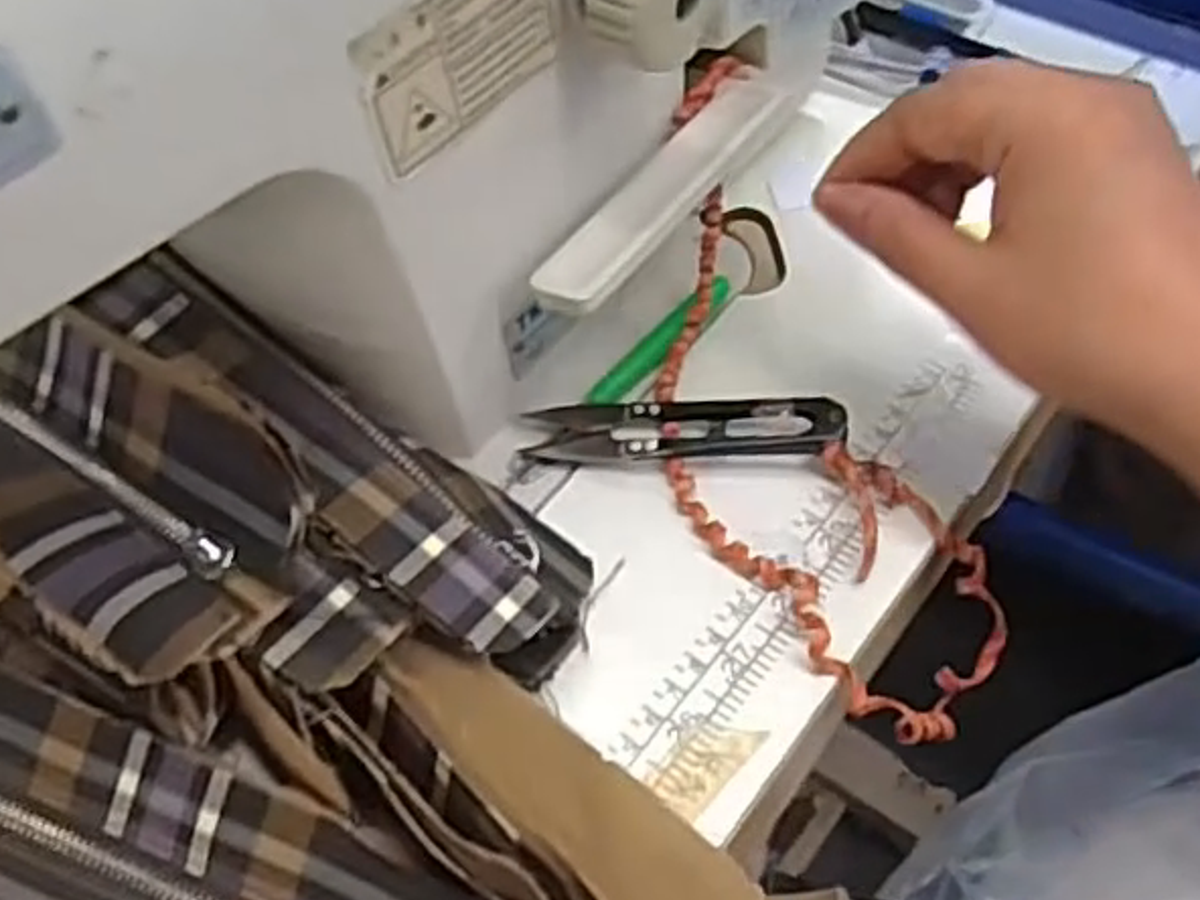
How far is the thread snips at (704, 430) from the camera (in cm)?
38.6
